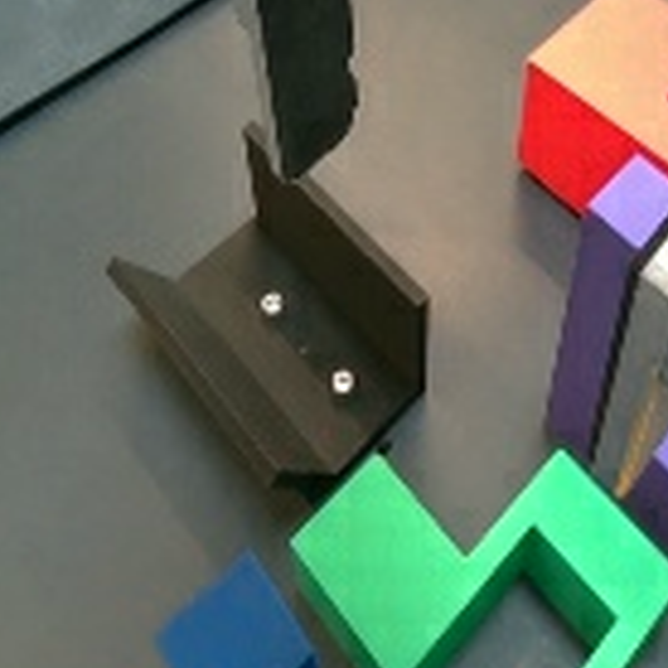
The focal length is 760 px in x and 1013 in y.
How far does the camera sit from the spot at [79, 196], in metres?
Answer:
0.433
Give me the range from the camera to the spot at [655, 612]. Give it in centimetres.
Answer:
25.7
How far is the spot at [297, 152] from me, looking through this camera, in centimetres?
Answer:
14.6
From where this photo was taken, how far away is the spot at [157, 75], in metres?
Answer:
0.481
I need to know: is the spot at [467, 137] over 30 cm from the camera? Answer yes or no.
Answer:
Yes
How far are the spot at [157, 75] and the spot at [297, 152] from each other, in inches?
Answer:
14.2
